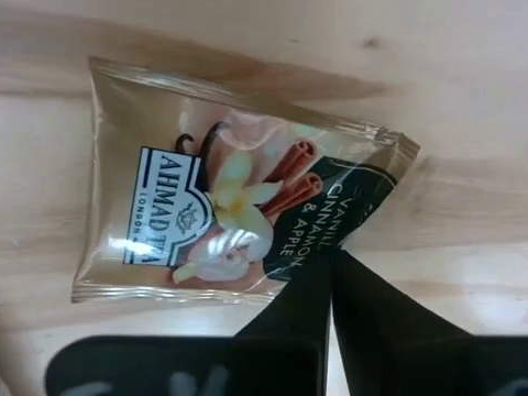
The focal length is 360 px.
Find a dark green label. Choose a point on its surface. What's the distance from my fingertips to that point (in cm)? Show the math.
Where the fingertips would meet: pixel (330, 261), depth: about 10.9 cm
Dark green label: pixel (314, 226), depth: about 9.8 cm
Forward = object depth - fingertip depth = 9.8 - 10.9 = -1.1 cm
Right of the fingertips: about -0.5 cm
Down from the fingertips: about -1.1 cm
Straight-line distance = sqrt(forward^2 + right^2 + down^2) = sqrt((-1.1)^2 + (-0.5)^2 + (-1.1)^2) = 1.6 cm
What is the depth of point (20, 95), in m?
0.074
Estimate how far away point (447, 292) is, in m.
0.130
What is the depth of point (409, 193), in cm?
10.5
